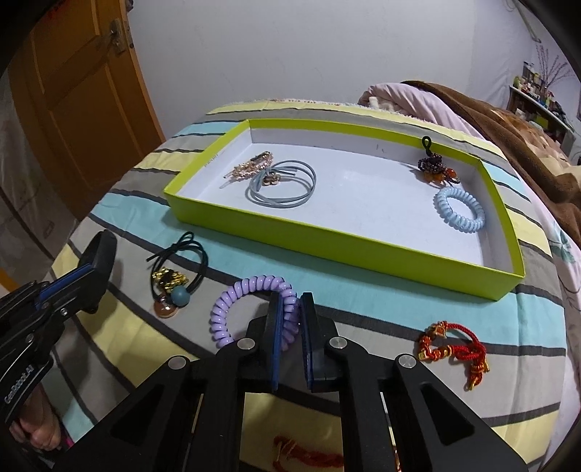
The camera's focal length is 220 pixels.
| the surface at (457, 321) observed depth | 11 cm |
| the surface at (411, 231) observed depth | 15 cm |
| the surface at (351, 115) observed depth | 29 cm |
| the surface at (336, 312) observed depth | 12 cm |
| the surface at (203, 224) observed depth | 17 cm |
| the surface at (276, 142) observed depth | 25 cm |
